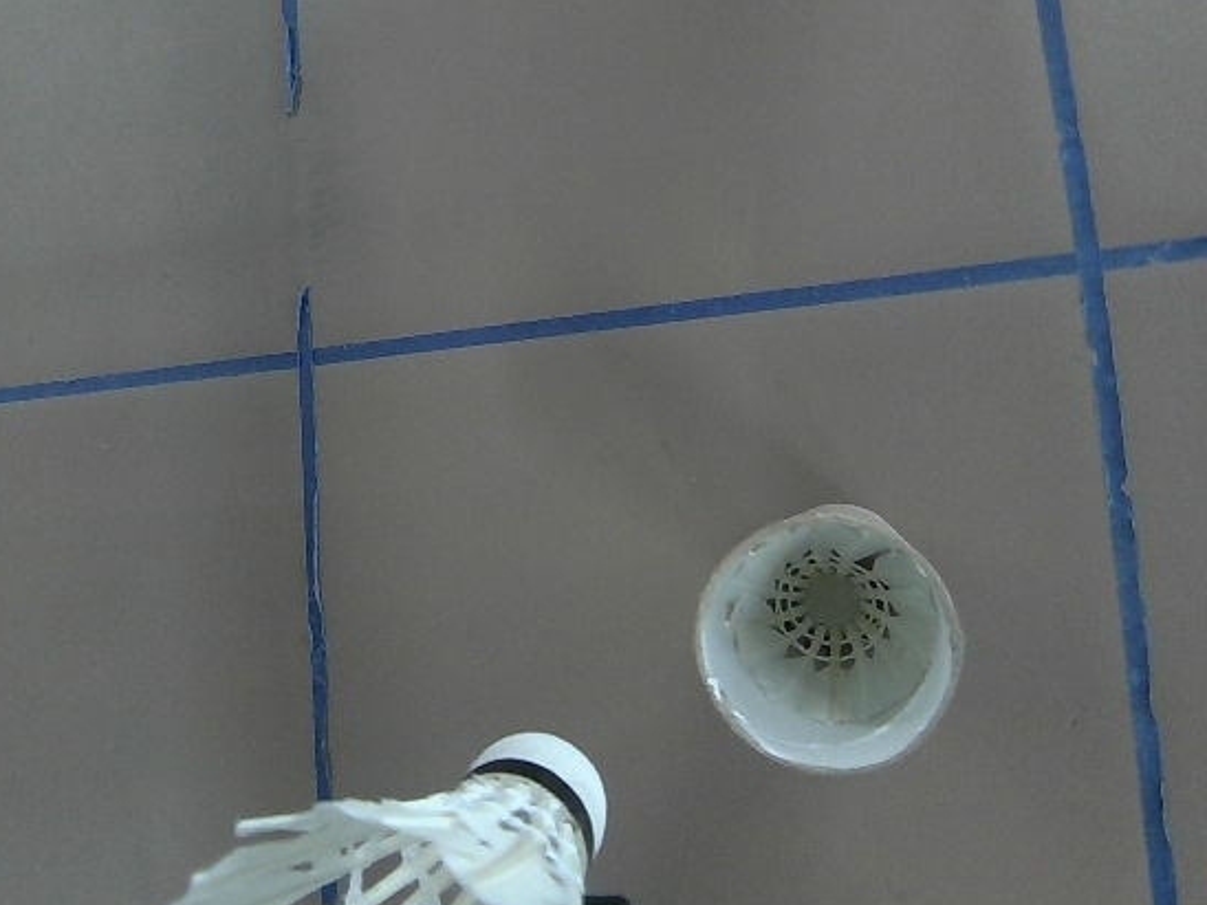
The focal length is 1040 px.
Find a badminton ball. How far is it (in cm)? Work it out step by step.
Location: (827, 622)
Opposite edges: (778, 522), (878, 762)
Span in pixels = √((878 - 778)² + (762 - 522)²) = 260 px
Real span ≈ 11.4 cm
Depth = focal length × real span / span in pixels = 1040 × 11.4 / 260 = 45.6 cm
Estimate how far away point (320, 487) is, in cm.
57.8
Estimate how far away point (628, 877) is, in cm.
50.5
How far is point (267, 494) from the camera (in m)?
0.588
